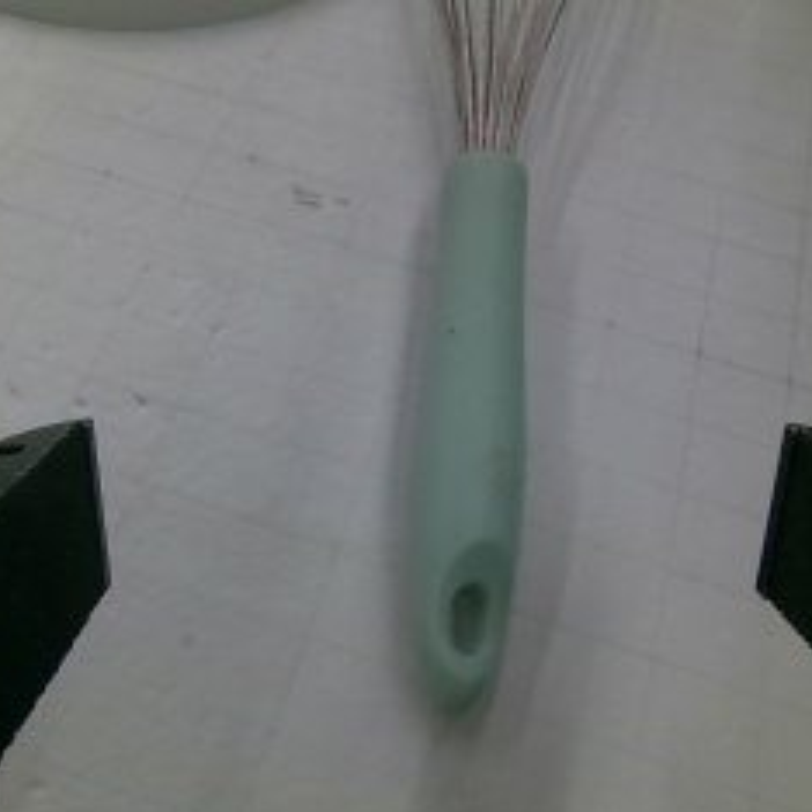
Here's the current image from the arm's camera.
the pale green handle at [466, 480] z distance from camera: 15 centimetres
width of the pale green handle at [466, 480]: 2 centimetres
